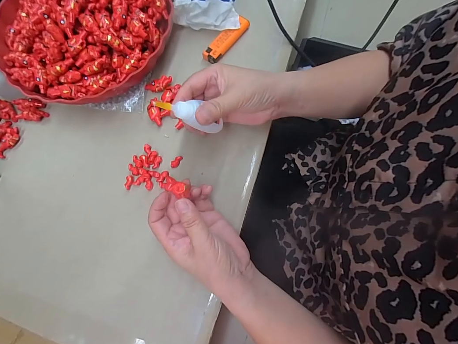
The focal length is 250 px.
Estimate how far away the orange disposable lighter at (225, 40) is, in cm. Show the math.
Edge pixels: (245, 18), (206, 60)
True size ≈ 8.3 cm
Apparent size = sqrt((245 - 206)^2 + (60 - 18)^2) = 57 px
Depth = focal length * true size / apparent size = 250 * 8.3 / 57 = 36.4 cm
